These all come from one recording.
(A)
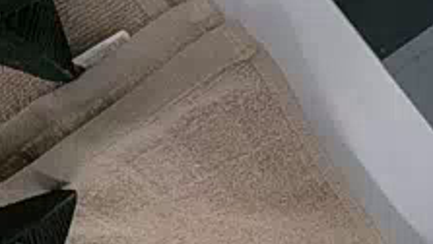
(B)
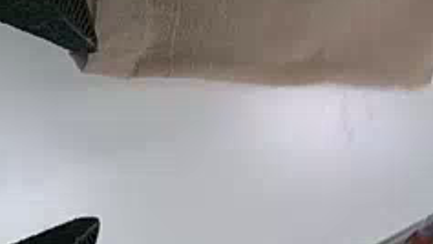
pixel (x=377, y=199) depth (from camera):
59.5cm
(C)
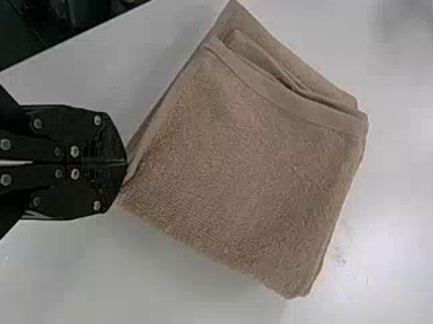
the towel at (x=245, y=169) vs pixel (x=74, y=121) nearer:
Pixel (x=74, y=121)
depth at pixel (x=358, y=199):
31.1cm
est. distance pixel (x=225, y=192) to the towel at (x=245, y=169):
2.9cm
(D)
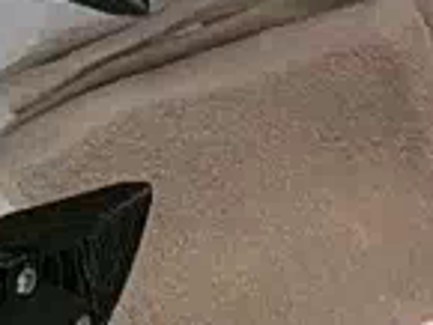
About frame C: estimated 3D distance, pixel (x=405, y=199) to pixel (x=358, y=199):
7.2cm
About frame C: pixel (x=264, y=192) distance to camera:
26.9cm
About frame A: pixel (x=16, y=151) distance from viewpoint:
20.9cm
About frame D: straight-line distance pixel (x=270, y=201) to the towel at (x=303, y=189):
1.5cm
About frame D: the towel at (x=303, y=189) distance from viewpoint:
28.1cm
